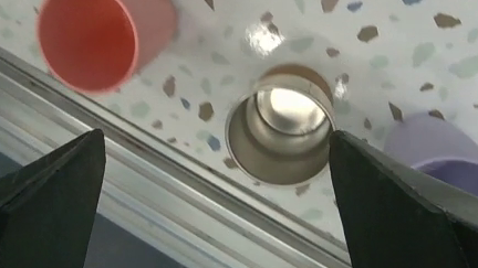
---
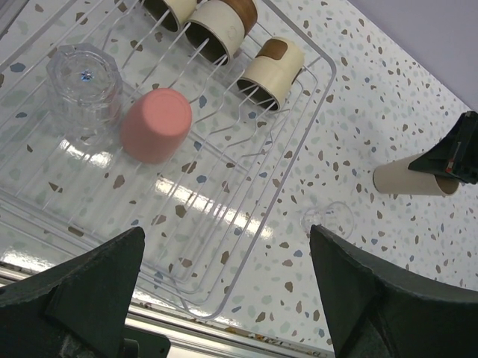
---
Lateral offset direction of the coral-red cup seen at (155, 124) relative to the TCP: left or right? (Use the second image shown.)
Left.
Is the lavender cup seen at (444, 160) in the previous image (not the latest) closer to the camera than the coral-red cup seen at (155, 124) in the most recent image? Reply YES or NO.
YES.
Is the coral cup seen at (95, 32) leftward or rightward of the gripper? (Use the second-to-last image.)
Left.
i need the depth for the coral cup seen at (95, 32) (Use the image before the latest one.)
35.1 cm.
